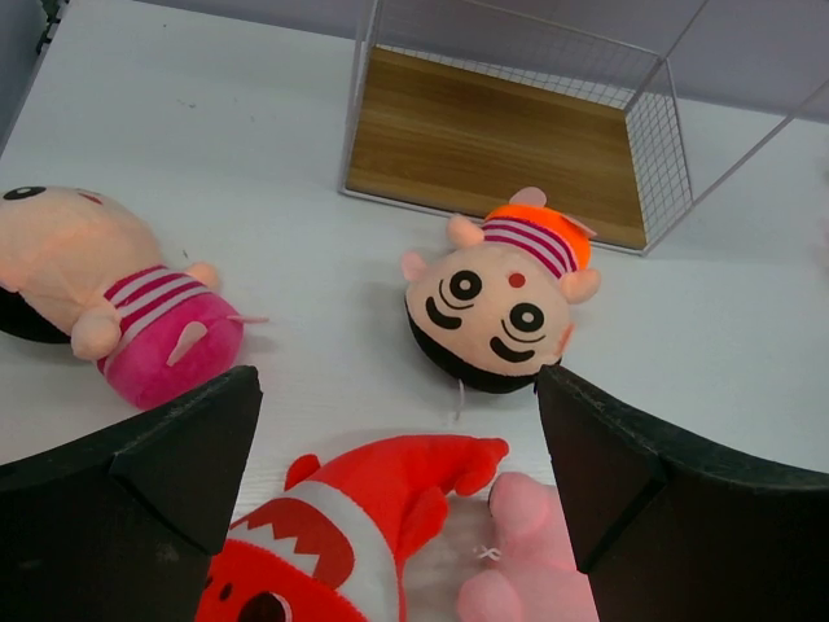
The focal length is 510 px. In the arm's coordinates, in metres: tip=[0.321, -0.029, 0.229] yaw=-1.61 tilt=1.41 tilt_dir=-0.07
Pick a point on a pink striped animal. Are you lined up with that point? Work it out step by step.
Pink striped animal: pixel (157, 329)
Spot straight below the gripper: (353, 483)
Error right in the picture ≈ -0.118 m
Error up in the picture ≈ 0.078 m
Picture right, in the arm's axes = (cos(yaw), sin(yaw)) = (cos(-1.61), sin(-1.61)) = (-0.039, -0.999)
Picture up, in the arm's axes = (-sin(yaw), cos(yaw)) = (0.999, -0.039)
Move = error right × picture right + error up × picture up = -0.118 × (-0.039, -0.999) + 0.078 × (0.999, -0.039) = (0.083, 0.115) m
Goal = tip + move = (0.321, -0.029) + (0.083, 0.115) = (0.404, 0.086) m
Length of the move = √(0.083² + 0.115²) = 0.142 m
Lined up (within 0.02 m)? 0.142 ≥ 0.02, so no
